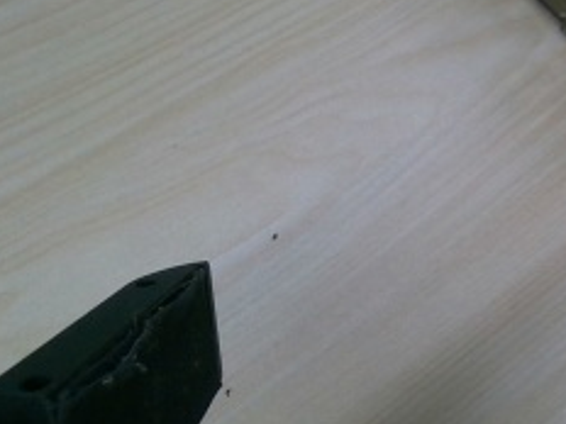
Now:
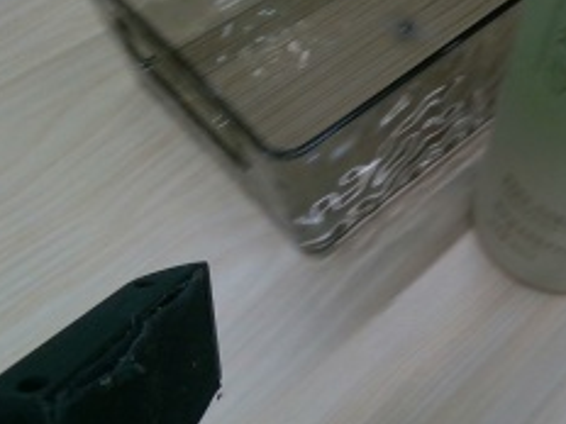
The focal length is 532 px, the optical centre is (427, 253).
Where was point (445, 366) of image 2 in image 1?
out of view
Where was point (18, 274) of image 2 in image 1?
[254, 27]
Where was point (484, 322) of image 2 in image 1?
out of view
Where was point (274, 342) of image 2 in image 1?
[542, 130]
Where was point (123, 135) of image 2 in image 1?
out of view
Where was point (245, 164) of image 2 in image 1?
out of view
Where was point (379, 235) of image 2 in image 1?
out of view
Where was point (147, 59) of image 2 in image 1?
out of view
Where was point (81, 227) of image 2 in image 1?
out of view
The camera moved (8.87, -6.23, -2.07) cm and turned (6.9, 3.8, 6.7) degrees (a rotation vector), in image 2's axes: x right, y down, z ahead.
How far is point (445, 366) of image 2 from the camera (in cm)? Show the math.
Same point in image 1: out of view, so can't triangulate
Estimated depth ≈ 22.0 cm
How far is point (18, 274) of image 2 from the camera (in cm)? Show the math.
Same point in image 1: (254, 27)
Lens distortion: small
Without the rotation = (254, 27) rotated by (-6.9, -3.8, -6.7) degrees = (201, 118)
Shift in x = 201 - 18 = 183 px
Pixels from centre = 201 - 427 = -226 px
Depth = (focal length × move right - pixels from centre × move ahead) / shift = (532 × 8.87 - (-226) × (-2.07)) / 183 = (4718.84 - 467.82) / 183 = 4251.02 / 183 = 23.2 cm
